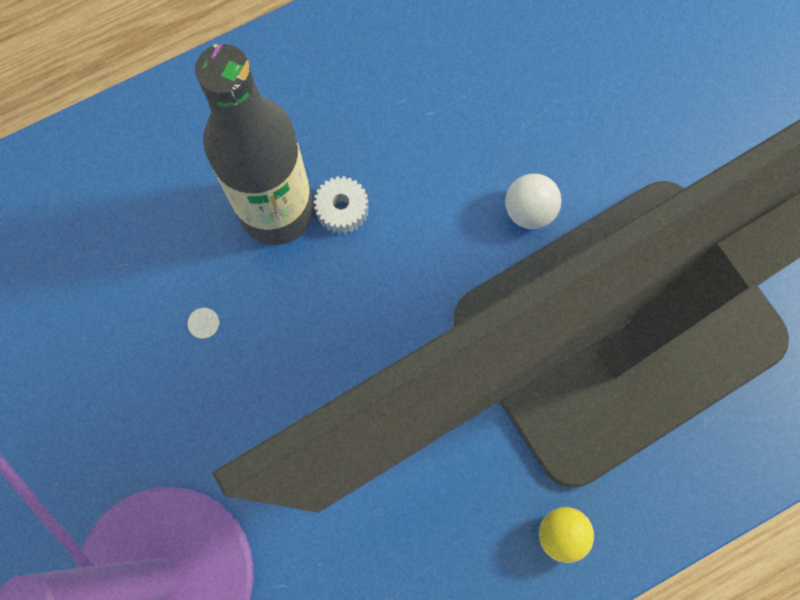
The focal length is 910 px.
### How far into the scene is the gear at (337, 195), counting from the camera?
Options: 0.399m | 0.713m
0.713m

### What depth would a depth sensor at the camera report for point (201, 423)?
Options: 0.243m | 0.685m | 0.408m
0.685m

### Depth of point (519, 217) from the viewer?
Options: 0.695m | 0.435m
0.695m

